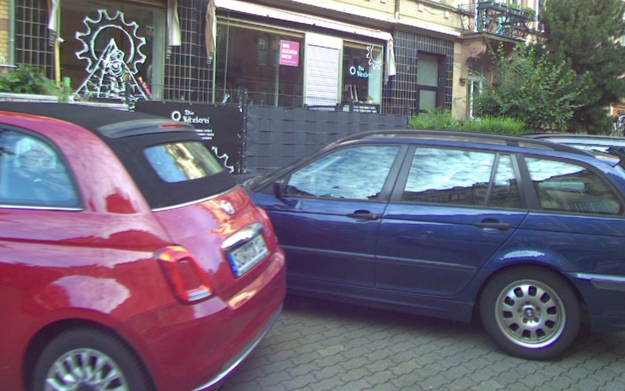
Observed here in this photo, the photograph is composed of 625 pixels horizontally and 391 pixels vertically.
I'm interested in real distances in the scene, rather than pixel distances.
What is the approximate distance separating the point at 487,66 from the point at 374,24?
5848mm

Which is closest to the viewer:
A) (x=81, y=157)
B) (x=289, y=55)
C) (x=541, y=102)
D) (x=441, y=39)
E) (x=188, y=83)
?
(x=81, y=157)

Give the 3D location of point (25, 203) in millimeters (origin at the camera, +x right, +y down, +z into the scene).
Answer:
(-1309, 33, 2510)

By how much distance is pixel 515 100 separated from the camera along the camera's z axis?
15.7 m

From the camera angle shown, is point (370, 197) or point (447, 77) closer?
point (370, 197)

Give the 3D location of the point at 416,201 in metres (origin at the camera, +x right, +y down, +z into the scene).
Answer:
(0.91, 0.05, 4.79)

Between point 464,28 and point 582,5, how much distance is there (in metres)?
3.58

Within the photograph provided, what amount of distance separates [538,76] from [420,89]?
3.60m

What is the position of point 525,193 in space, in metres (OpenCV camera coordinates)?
(1.44, -0.01, 3.69)

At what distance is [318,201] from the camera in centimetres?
413

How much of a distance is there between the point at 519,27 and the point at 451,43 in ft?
14.0

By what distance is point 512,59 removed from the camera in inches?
741

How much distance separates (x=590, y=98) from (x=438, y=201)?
532 inches

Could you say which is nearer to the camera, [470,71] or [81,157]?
[81,157]

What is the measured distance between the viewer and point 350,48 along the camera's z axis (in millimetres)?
18056

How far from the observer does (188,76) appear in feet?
38.6

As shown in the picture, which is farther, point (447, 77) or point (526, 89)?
point (447, 77)

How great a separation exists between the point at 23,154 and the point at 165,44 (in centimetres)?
950

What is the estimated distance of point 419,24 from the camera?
1604cm

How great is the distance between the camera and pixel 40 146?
2.60m

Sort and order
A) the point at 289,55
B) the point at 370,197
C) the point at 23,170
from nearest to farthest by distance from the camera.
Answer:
the point at 23,170, the point at 370,197, the point at 289,55

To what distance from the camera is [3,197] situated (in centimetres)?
255

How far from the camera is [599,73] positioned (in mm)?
16515
